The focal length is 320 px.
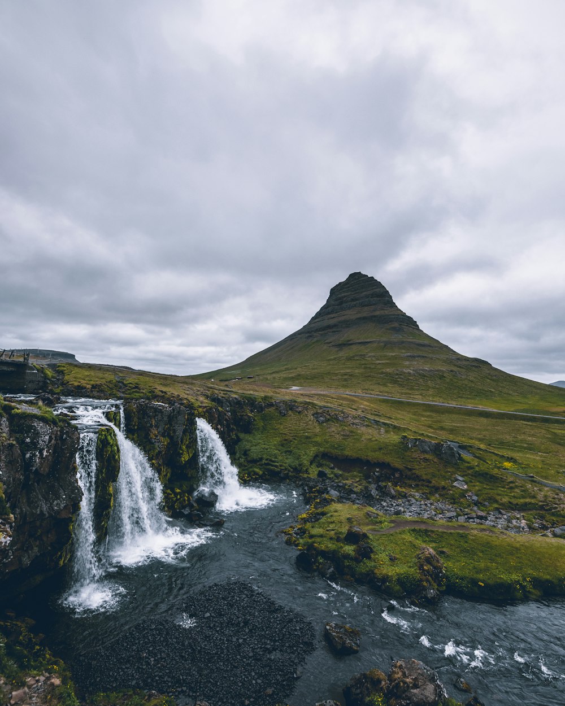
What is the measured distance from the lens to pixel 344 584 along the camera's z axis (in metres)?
31.0

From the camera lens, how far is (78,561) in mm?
29719

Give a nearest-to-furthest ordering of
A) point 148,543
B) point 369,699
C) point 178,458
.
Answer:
1. point 369,699
2. point 148,543
3. point 178,458

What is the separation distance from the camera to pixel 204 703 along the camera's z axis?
744 inches

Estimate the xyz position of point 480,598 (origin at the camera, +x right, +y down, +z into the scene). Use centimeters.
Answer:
(1839, 2280, 2961)

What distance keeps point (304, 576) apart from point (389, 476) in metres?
31.6

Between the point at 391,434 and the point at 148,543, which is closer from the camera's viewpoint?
the point at 148,543

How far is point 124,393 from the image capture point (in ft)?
191

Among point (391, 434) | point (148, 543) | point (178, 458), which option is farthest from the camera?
point (391, 434)

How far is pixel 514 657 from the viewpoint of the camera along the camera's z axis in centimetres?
2334

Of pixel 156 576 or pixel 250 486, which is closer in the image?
pixel 156 576

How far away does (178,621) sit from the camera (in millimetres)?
25141

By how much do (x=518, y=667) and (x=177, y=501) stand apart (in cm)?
3890

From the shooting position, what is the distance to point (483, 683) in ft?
69.7

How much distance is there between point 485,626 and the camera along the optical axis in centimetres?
2625

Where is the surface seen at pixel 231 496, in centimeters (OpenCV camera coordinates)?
(-831, 2353, 5238)

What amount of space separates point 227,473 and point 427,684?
4192cm

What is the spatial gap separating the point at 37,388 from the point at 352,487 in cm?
5493

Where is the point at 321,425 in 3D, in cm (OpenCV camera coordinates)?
(936, 1717, 7600)

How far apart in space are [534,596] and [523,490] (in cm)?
2874

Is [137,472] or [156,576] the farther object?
[137,472]

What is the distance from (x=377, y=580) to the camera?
1207 inches

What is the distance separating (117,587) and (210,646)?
36.8 feet
